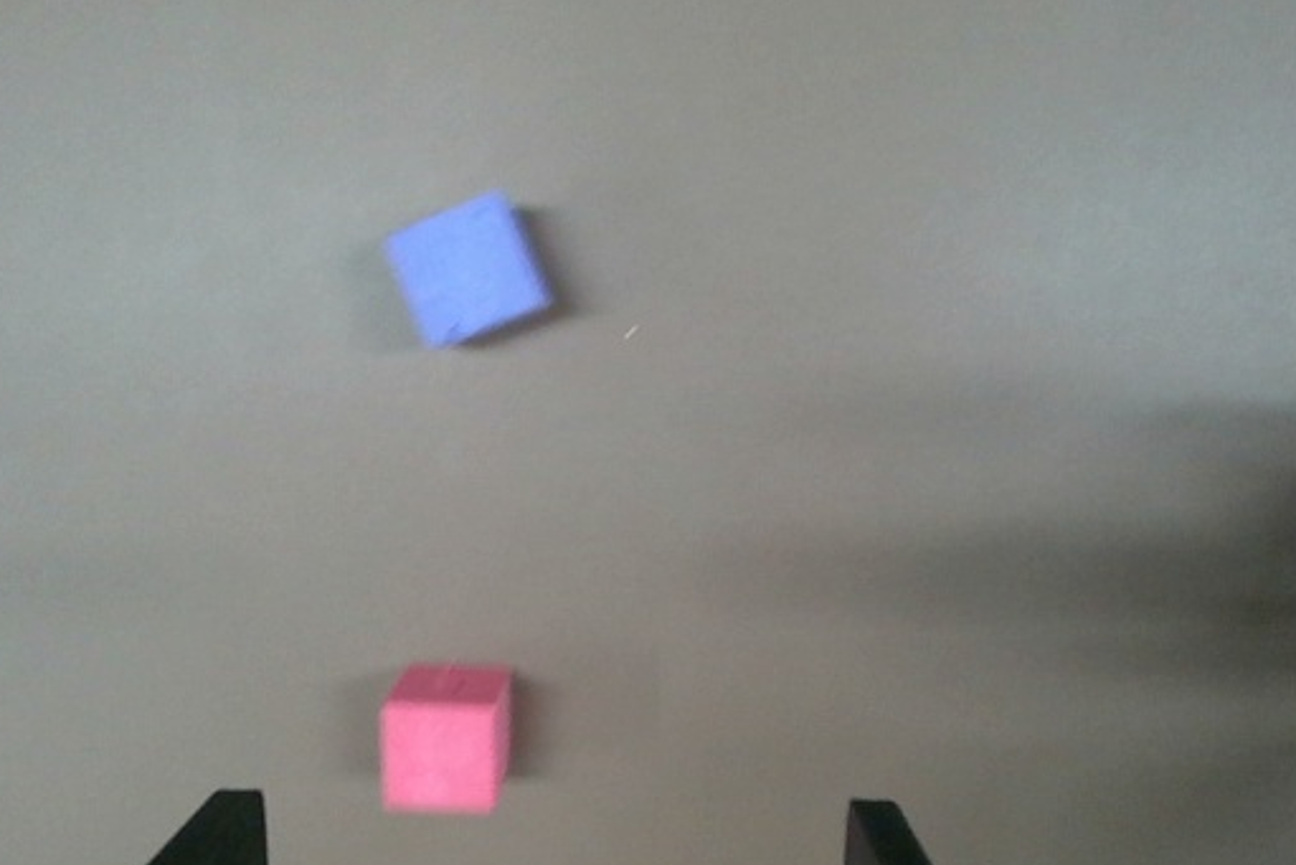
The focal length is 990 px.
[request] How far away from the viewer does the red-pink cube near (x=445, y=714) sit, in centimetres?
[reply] The camera is 51.6cm from the red-pink cube near (x=445, y=714).
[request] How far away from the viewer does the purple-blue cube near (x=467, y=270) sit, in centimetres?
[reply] The camera is 47.8cm from the purple-blue cube near (x=467, y=270).
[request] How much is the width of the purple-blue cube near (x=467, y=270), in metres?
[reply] Approximately 0.066m.
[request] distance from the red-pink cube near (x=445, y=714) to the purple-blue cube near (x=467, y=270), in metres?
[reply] Around 0.229m.
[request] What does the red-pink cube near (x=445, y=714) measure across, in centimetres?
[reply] I'd put it at 6.7cm.
